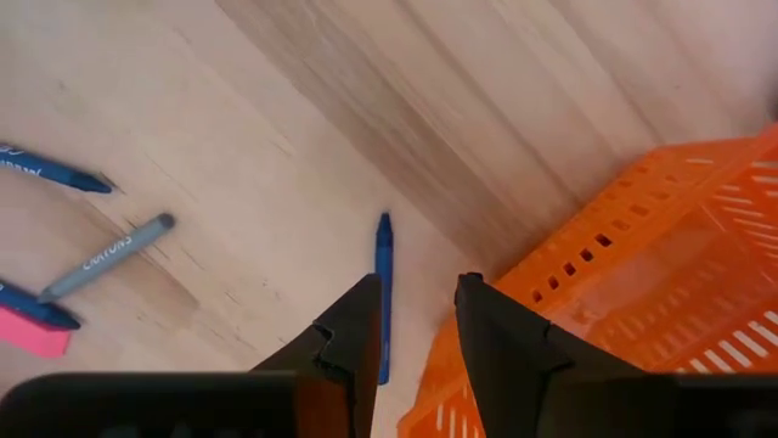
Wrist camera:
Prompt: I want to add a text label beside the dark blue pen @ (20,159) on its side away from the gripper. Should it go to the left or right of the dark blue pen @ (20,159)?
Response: left

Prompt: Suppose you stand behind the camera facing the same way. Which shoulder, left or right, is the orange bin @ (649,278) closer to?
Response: right

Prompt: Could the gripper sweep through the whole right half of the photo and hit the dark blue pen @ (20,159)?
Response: no

